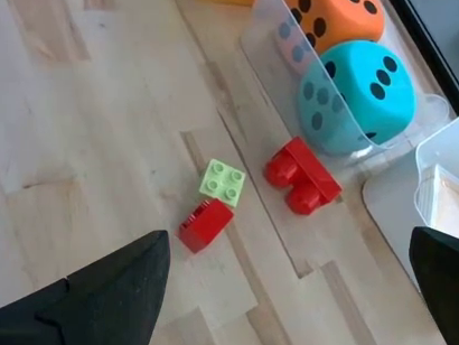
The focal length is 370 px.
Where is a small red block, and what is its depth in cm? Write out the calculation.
Position in the image: (207, 221)
Endpoints: (184, 244), (224, 204)
Size in pixels = √((224 − 184)² + (244 − 204)²) = 57 px
Actual size ≈ 4.2 cm
Depth = focal length × actual size / size in pixels = 370 × 4.2 / 57 = 27.3 cm
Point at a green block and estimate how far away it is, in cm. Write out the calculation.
Position in the image: (223, 179)
Endpoints: (204, 174), (241, 190)
Size in pixels = √((241 − 204)² + (190 − 174)²) = 40 px
Actual size ≈ 3.2 cm
Depth = focal length × actual size / size in pixels = 370 × 3.2 / 40 = 29.6 cm
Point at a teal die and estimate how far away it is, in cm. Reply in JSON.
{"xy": [372, 87], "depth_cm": 31.1}
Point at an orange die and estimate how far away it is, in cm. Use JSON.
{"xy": [339, 16], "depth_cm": 33.0}
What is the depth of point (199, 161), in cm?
30.8
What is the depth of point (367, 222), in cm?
37.0
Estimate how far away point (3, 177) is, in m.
0.239
